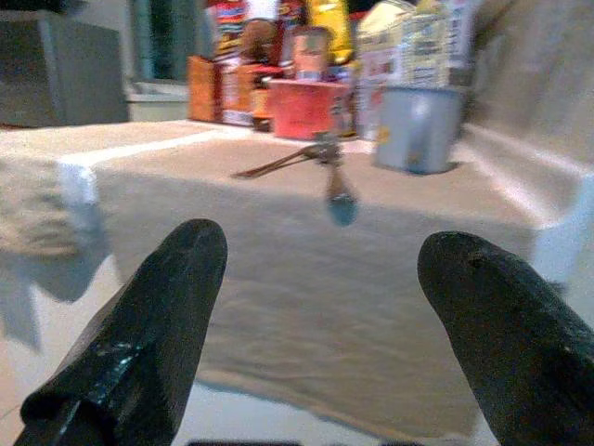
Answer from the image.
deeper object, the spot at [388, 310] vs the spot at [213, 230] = spot at [388, 310]
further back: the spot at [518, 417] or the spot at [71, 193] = spot at [71, 193]
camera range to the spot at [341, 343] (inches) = 11.1
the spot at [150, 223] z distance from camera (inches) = 11.8
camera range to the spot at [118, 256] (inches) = 12.8
